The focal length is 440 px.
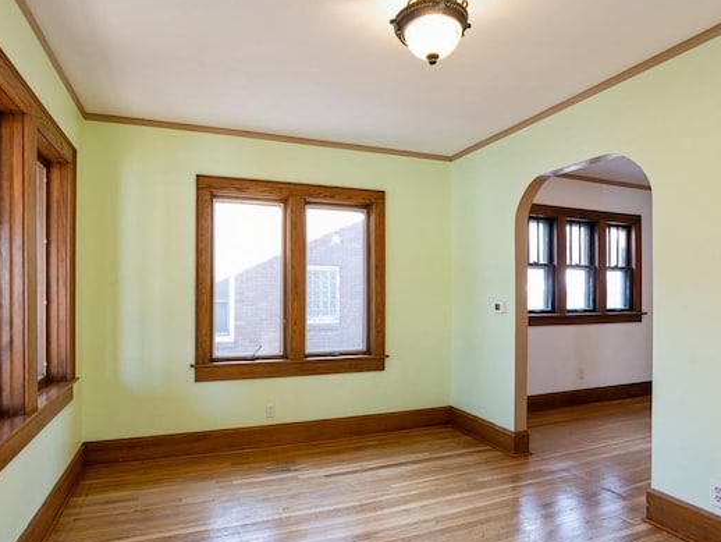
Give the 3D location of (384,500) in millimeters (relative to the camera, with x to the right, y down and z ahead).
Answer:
(152, 1499, 2844)

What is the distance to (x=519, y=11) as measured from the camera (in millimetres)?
2247

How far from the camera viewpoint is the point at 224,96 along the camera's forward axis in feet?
10.1

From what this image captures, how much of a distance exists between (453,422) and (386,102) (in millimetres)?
3081

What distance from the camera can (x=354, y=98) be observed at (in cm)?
315

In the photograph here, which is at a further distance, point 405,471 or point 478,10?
point 405,471

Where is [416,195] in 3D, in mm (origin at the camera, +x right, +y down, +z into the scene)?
(548, -743, 4450)

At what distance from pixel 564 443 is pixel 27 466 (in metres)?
4.02

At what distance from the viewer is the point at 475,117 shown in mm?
3586

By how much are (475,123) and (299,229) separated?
171cm

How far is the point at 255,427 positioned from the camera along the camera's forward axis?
145 inches

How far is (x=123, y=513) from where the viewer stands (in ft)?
8.41

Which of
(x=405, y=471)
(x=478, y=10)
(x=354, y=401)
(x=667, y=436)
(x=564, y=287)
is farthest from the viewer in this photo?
(x=564, y=287)

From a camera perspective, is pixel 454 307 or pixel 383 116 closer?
pixel 383 116

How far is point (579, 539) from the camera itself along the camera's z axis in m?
2.47

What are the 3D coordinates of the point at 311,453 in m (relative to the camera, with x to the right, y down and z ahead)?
(-0.42, 1.53, 3.62)

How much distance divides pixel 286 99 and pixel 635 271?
500cm

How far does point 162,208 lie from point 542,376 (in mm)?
4358

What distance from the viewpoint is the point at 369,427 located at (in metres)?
4.13

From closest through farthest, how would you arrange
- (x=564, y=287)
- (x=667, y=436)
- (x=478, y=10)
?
1. (x=478, y=10)
2. (x=667, y=436)
3. (x=564, y=287)

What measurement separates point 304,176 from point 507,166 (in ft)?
5.78

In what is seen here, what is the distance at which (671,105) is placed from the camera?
2.64m

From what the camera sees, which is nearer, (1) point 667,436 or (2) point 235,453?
(1) point 667,436
